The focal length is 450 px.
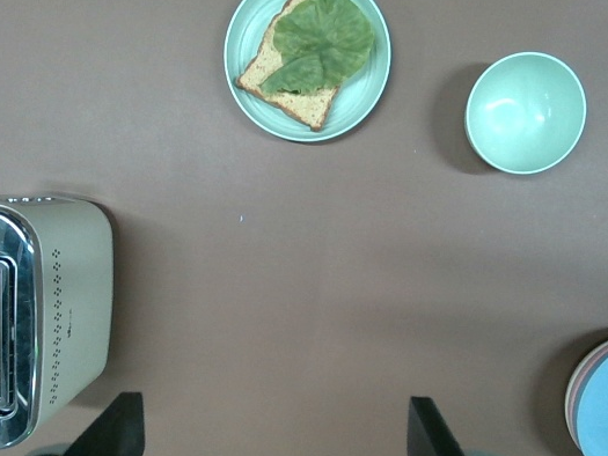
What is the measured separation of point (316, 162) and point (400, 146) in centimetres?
10.7

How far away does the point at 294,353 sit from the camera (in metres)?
0.600

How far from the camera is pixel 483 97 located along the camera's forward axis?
548 mm

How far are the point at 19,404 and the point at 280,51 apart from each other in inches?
18.68

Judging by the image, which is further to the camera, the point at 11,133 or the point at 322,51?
the point at 11,133

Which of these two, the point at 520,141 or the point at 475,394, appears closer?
the point at 520,141

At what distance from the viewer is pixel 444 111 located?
0.569 metres

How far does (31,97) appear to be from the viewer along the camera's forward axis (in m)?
0.581

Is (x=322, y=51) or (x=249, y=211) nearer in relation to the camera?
(x=322, y=51)

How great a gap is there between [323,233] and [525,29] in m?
0.351

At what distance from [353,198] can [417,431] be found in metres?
0.460

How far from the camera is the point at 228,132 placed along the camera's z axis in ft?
1.898

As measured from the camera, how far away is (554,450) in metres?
0.599

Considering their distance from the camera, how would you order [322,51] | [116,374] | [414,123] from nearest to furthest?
1. [322,51]
2. [414,123]
3. [116,374]

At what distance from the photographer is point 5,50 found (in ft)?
1.894

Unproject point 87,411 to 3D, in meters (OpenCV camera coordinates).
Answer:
(-0.305, 0.259, 0.616)

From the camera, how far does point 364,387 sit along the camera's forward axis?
601 millimetres

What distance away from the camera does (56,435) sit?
620 mm

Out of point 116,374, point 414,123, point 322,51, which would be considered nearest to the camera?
point 322,51

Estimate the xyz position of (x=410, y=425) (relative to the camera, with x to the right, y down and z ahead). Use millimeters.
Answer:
(35, 65, 145)

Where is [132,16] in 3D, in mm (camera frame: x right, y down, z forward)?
(-214, -263, 570)

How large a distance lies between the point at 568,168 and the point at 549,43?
0.509 feet

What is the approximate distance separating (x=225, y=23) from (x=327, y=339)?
0.425 meters
